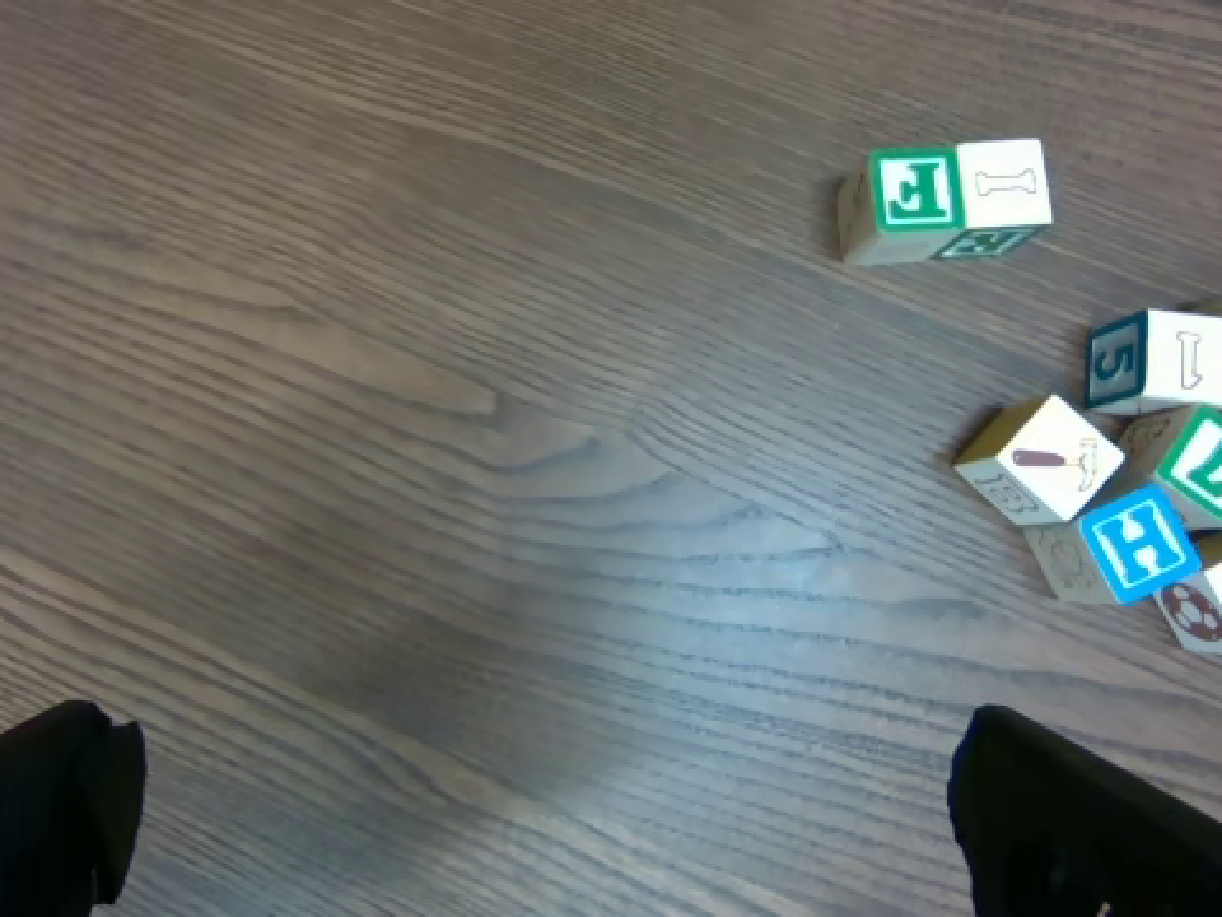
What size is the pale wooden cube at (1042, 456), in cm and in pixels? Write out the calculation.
True span ≈ 3.8 cm
Opposite edges: (998, 506), (1081, 415)
Span in the image = √((1081 - 998)² + (506 - 415)²) = 123 px
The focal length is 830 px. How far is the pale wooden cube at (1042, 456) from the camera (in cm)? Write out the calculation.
Depth = focal length · true span / span in the image = 830 · 3.8 / 123 = 25.6 cm
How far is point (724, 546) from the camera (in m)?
0.292
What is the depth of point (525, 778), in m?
0.282
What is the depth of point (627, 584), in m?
0.290
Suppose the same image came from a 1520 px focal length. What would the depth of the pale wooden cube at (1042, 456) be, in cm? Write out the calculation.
Depth = focal length · true span / span in the image = 1520 · 3.8 / 123 = 47.0 cm
